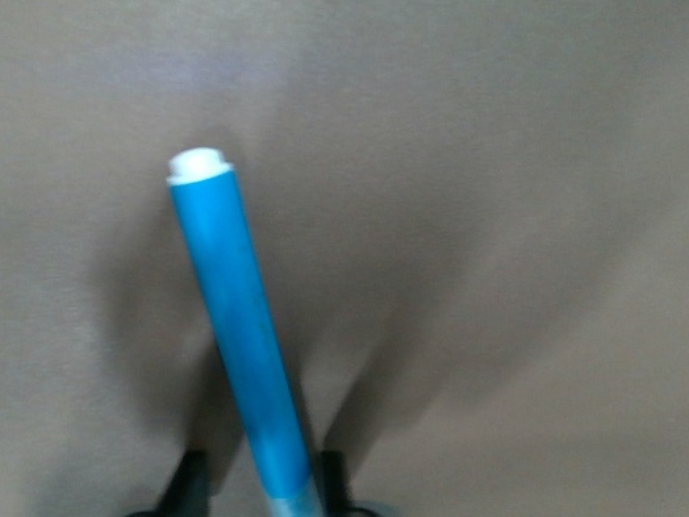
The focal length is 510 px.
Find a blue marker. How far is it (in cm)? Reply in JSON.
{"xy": [204, 182], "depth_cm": 11.3}
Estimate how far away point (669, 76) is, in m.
0.127
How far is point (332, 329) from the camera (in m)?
0.144
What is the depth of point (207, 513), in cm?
16.1
